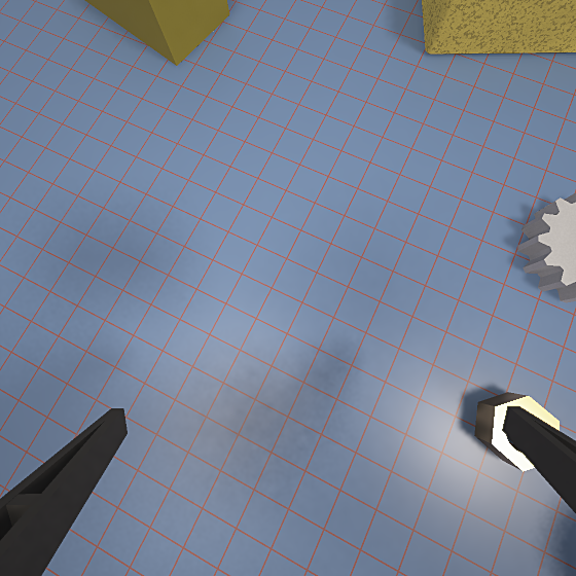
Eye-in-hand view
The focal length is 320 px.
Say how far point (263, 364) is from the nut @ (494, 421). (Unit: cm) Digits only. -> 10.1
distance camera the nut @ (494, 421)
(Unit: cm) Digits only. -> 13.1
Tell me how far into the scene point (464, 427) sits, measured from the camera. (Unit: cm) Digits only. -> 14.3
Of the two, point (65, 566) and point (58, 107), which one is farther back? -> point (58, 107)
